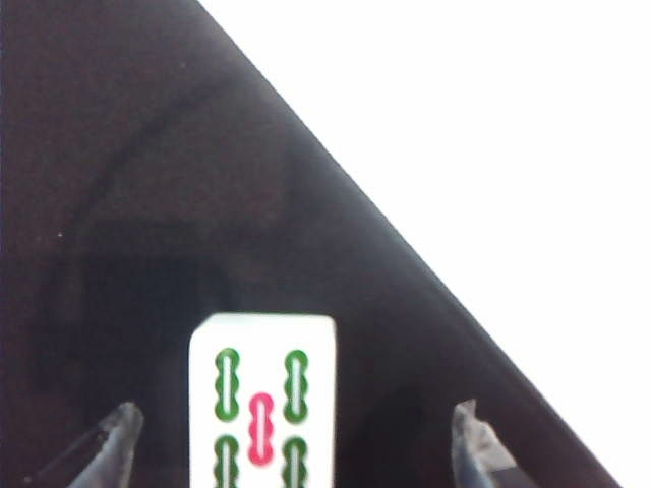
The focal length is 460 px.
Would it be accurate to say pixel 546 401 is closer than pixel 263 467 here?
No

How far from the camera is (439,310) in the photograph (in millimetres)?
127

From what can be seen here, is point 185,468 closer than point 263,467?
No

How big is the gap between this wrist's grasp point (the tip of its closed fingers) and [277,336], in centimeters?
2.1

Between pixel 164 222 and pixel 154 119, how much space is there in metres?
0.027

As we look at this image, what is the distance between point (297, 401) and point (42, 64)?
0.110 m

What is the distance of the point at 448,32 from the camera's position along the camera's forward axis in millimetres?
123

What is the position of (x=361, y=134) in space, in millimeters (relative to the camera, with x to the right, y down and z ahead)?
(7, -30, 126)

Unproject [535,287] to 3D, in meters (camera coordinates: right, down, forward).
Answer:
(0.056, 0.012, 0.128)

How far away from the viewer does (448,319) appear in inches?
4.99

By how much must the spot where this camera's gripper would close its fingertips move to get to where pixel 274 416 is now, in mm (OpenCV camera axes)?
(-5, 2, 12)

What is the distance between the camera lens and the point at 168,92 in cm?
12.3

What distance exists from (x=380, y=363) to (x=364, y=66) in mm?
81

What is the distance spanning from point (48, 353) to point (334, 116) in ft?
0.336

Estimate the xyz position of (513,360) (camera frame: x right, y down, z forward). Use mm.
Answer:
(50, 32, 130)

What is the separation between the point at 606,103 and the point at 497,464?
0.099 m

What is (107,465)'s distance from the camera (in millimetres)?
87

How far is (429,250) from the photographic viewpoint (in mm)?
128

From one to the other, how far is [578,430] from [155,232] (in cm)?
13.0

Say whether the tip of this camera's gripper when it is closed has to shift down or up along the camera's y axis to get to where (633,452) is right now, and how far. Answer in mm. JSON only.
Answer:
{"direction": "down", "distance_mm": 22}

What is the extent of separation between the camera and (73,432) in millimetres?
130

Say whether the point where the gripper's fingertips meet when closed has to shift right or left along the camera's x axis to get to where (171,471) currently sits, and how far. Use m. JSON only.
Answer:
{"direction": "left", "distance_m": 0.037}

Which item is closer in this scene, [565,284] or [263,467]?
[263,467]

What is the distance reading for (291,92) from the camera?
125 mm

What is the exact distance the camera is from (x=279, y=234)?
0.125 meters
